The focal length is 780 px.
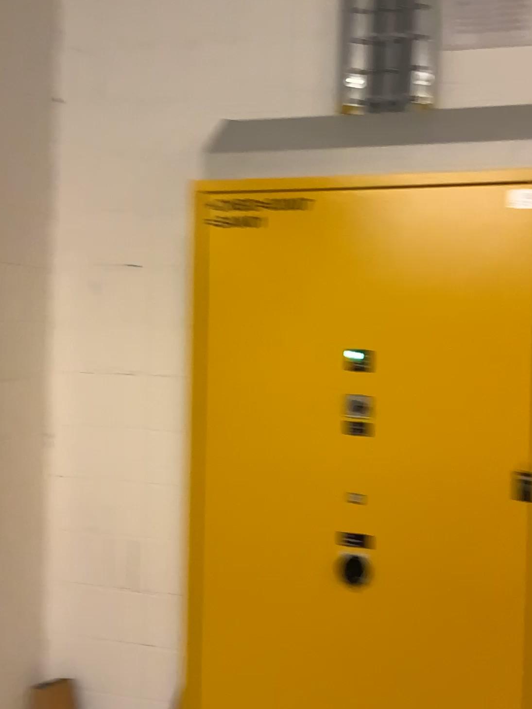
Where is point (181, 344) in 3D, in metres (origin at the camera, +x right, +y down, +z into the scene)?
(-0.23, -0.03, 2.14)

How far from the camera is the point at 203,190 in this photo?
6.12 feet

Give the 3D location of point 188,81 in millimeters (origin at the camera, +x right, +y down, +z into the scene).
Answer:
(-211, -747, 2115)

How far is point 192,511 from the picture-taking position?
214cm

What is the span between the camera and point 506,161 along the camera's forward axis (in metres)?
1.64

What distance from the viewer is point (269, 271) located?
1.74 metres

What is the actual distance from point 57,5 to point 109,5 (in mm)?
161

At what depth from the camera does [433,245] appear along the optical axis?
1628 mm

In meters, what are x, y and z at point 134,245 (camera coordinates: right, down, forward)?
(-0.37, -0.31, 2.18)

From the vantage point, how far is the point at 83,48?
219cm

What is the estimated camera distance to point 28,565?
2030 mm

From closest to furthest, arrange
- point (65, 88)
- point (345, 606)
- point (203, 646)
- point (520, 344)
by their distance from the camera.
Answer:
point (520, 344)
point (345, 606)
point (203, 646)
point (65, 88)

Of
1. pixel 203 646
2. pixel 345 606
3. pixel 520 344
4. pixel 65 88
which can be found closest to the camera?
pixel 520 344

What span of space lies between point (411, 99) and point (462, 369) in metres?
0.74

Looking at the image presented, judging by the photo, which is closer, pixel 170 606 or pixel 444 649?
pixel 444 649

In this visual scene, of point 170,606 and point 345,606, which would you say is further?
point 170,606

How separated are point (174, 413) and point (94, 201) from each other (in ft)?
2.10

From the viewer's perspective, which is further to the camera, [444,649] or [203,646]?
[203,646]

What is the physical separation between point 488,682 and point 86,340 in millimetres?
1350

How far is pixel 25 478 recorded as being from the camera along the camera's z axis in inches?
78.7

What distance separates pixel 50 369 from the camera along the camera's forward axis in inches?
83.3

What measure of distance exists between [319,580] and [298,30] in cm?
138

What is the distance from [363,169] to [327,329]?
0.36 metres
